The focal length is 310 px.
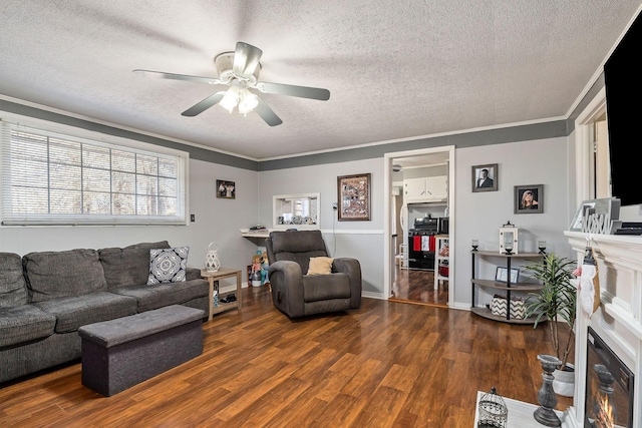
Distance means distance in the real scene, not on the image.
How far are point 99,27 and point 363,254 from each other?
400cm

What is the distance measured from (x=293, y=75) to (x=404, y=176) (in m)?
5.21

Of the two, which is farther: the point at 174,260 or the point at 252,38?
the point at 174,260

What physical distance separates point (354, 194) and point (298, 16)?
330 centimetres

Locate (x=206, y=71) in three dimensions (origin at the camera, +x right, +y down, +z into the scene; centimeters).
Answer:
(-91, -113, 247)

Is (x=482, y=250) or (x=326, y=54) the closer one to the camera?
(x=326, y=54)

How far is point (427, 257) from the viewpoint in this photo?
6.91 metres

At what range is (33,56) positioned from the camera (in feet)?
7.23

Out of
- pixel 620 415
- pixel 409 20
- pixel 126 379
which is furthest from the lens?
pixel 126 379

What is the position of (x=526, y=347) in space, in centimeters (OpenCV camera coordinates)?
(188, 122, 285)

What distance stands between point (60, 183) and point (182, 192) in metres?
1.41

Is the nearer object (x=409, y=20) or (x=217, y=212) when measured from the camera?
(x=409, y=20)

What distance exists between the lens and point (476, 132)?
4.00m

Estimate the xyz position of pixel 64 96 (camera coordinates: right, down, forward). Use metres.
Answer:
(-2.41, -1.10, 2.92)

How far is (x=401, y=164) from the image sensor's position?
6.77 meters

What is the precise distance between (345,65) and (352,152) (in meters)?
2.60

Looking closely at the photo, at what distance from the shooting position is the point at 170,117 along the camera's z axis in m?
3.52

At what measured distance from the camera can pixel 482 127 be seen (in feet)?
12.9

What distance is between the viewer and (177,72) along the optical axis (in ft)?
8.05

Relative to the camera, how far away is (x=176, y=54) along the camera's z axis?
219 centimetres

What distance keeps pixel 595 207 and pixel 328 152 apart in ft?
12.9

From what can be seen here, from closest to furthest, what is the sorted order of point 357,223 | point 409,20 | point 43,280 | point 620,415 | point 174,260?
point 620,415 → point 409,20 → point 43,280 → point 174,260 → point 357,223

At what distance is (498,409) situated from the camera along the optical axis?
1.72 meters
